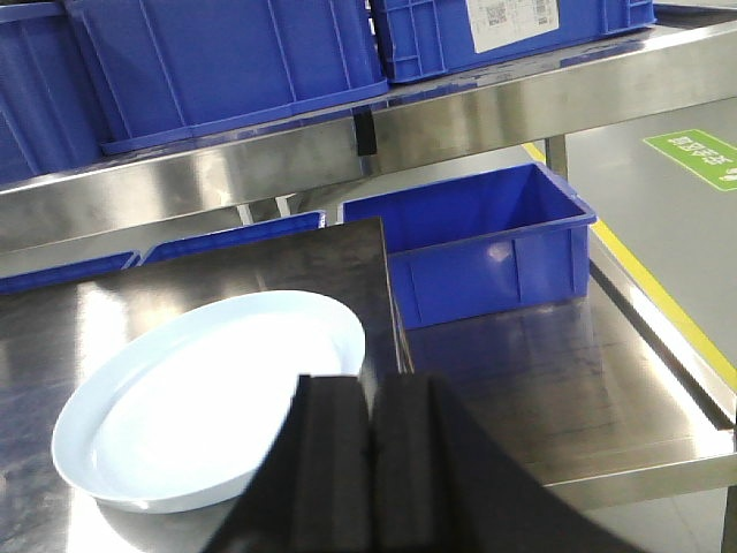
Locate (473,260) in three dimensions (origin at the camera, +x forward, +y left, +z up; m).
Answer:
(1.068, -0.198, -0.006)

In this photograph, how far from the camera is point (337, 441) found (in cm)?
9.1

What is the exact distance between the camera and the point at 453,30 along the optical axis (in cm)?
67.9

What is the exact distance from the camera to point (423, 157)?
0.528 m

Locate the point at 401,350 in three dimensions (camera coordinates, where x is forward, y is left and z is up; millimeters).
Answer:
(367, -22, -60)

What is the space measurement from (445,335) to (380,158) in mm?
650

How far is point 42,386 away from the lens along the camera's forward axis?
41.2 centimetres

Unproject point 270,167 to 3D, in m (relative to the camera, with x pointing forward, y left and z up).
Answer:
(0.530, 0.090, 0.084)

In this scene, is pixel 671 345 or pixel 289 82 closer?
pixel 289 82

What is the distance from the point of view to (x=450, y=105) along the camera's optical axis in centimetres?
50.6

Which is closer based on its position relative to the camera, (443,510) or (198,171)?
(443,510)

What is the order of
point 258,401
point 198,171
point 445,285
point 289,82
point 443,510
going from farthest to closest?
point 445,285, point 289,82, point 198,171, point 258,401, point 443,510

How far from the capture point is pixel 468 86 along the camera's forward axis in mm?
516

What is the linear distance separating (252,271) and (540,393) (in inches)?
22.58

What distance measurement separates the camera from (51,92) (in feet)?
1.983

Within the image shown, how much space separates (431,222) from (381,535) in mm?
1209

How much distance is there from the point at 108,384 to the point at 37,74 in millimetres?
383

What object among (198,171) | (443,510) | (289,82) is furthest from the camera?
(289,82)

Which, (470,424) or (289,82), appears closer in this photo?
(470,424)

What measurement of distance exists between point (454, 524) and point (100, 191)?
52.6 cm

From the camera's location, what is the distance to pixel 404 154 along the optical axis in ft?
1.727

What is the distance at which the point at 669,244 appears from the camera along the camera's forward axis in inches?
75.25

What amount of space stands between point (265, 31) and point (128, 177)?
236mm
